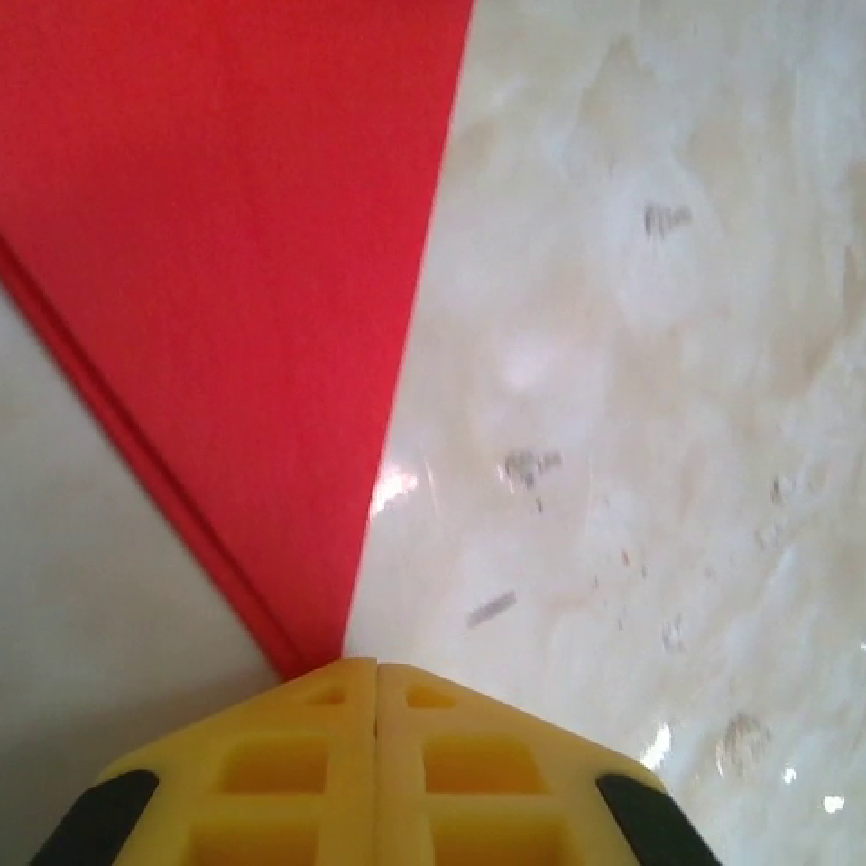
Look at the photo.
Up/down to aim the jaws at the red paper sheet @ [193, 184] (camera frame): Up
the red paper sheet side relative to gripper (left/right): Left
